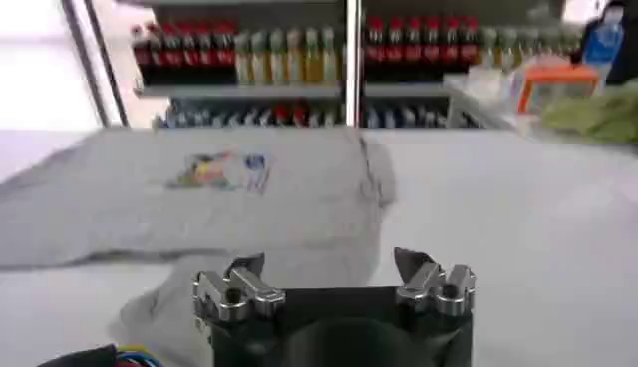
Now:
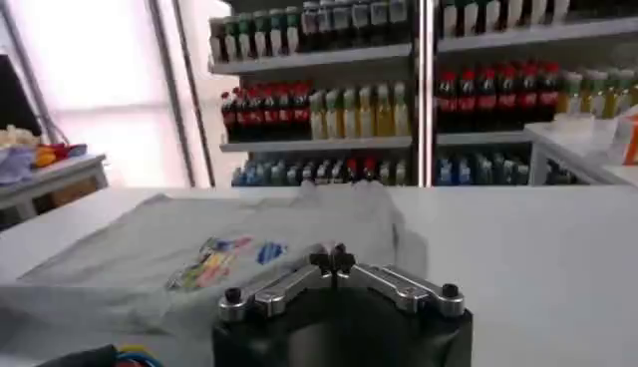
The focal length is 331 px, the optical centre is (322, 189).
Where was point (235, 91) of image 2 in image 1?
[150, 27]
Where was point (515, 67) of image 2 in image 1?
[439, 19]
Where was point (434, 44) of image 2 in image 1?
out of view
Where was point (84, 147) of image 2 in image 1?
out of view
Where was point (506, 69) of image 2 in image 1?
[431, 21]
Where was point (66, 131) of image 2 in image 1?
out of view
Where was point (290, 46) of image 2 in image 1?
out of view
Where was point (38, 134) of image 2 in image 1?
out of view
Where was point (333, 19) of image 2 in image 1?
out of view
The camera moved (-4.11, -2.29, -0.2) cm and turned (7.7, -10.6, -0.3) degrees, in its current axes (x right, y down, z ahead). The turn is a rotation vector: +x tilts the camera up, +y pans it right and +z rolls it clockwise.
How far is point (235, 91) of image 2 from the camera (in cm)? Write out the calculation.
Match in image 1: (150, 27)
Lens distortion: small
Without the rotation = (150, 27) rotated by (-7.7, 10.6, 0.3) degrees = (229, 88)
Shift in x = 229 − 235 = -6 px, too small to triangulate
Depth by eye ≈ 159.2 cm
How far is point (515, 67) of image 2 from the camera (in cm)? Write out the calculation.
Match in image 1: (439, 19)
Lens distortion: small
Without the rotation = (439, 19) rotated by (-7.7, 10.6, 0.3) degrees = (505, 61)
Shift in x = 505 − 515 = -10 px
Pixels from centre = 505 − 322 = 183 px
Depth = (focal length × move right − pixels from centre × move ahead) ÷ shift = (331 × (-4.11) − 183 × (-0.2)) ÷ (-10) = (-1360.41 − (-36.6)) ÷ (-10) = -1323.81 ÷ (-10) = 132.4 cm
